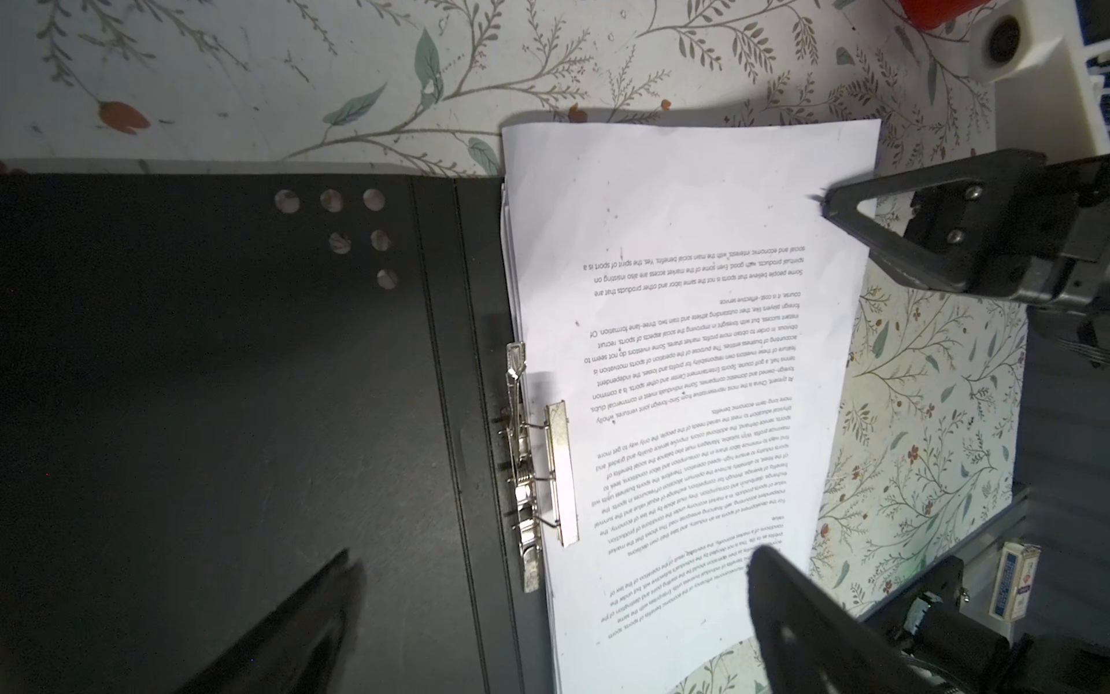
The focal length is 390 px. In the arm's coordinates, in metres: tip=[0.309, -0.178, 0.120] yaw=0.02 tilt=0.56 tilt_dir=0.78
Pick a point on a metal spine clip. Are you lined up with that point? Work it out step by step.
Metal spine clip: pixel (557, 432)
Going straight down, the gripper lands at: (462, 444)
Error right in the image ≈ 0.045 m
Error up in the image ≈ 0.002 m
Image right, in the arm's axes = (cos(yaw), sin(yaw)) = (cos(0.02), sin(0.02)) = (1.000, 0.020)
Image up, in the arm's axes = (-sin(yaw), cos(yaw)) = (-0.020, 1.000)
Move = error right · image right + error up · image up = 0.045 · (1.000, 0.020) + 0.002 · (-0.020, 1.000) = (0.045, 0.003) m
Goal = tip + move = (0.309, -0.178) + (0.045, 0.003) = (0.354, -0.175) m
Distance to move = √(0.045² + 0.003²) = 0.045 m
Lined up (within 0.02 m)? 0.045 ≥ 0.02, so no
